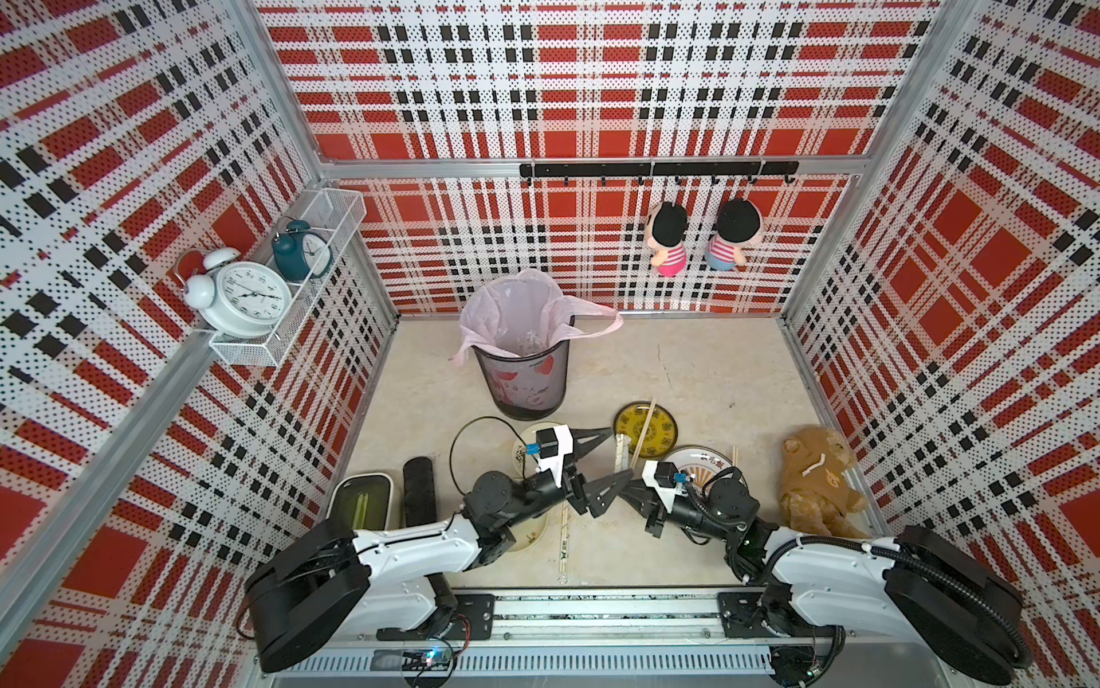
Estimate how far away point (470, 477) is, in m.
0.931
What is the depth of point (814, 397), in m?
1.073
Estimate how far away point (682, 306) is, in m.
1.279
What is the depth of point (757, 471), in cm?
94.1
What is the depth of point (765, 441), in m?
0.977
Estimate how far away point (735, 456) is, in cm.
91.6
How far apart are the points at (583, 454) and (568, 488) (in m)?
0.098
